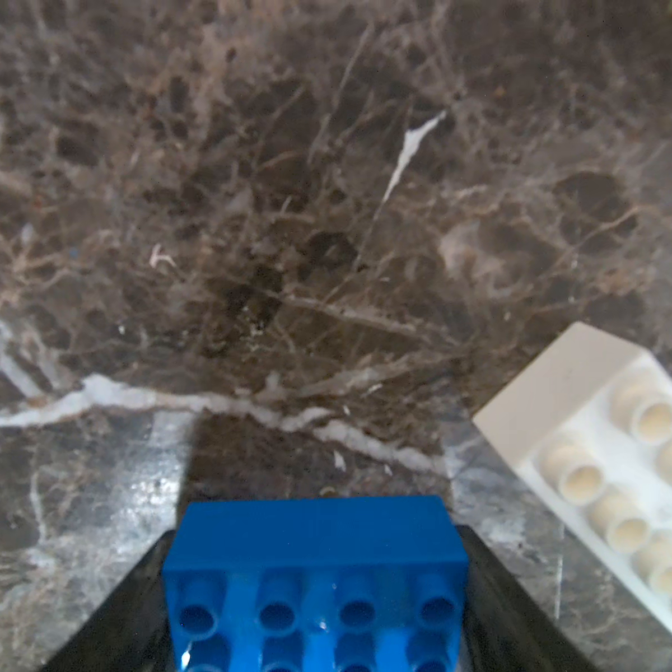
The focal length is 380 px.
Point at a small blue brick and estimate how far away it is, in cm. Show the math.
Pixel: (306, 584)
Opposite edges: (164, 584), (465, 584)
Apparent span = 465 - 164 = 301 px
Actual span ≈ 6.3 cm
Distance from the camera = focal length · actual span / apparent span = 380 · 6.3 / 301 = 8.0 cm
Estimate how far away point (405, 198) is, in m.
0.078
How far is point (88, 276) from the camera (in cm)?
8.0
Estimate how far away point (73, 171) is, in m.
0.074
